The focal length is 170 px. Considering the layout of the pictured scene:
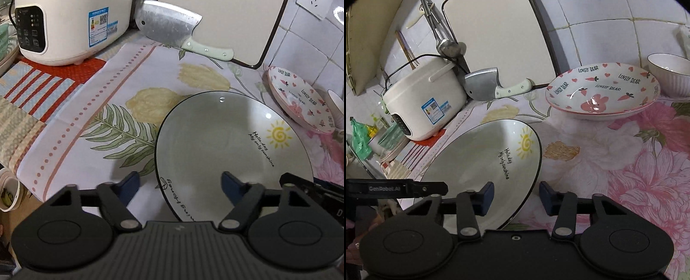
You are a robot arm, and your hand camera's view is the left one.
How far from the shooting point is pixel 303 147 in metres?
0.188

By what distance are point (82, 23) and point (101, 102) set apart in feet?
0.448

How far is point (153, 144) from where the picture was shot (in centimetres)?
19.8

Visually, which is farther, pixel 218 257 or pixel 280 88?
pixel 280 88

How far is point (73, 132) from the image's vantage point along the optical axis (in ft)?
0.614

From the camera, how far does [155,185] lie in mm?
171

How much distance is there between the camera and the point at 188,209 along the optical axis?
13.9 cm

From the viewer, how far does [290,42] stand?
30.3 centimetres

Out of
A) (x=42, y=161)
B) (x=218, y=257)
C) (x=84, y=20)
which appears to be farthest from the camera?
(x=84, y=20)

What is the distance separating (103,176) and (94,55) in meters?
0.244

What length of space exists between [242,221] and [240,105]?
193mm

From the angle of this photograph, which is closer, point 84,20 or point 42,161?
point 42,161

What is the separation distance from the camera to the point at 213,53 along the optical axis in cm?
32.8

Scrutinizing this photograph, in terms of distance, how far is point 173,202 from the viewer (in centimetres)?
13.0

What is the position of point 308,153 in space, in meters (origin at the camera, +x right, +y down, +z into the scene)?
(0.238, 0.026, 0.231)

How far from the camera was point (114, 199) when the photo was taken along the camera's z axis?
0.081 metres

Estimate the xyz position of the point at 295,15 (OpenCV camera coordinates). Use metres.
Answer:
(0.287, -0.289, 0.245)

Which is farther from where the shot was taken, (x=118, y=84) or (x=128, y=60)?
(x=128, y=60)

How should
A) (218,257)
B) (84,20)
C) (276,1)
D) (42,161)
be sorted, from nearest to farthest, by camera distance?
(218,257), (42,161), (84,20), (276,1)

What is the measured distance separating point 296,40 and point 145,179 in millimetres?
457

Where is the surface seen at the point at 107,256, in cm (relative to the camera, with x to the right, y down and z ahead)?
(-2.1, 3.8, 4.3)

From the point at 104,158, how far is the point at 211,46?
12.37 inches

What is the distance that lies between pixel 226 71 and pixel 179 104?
18.7cm
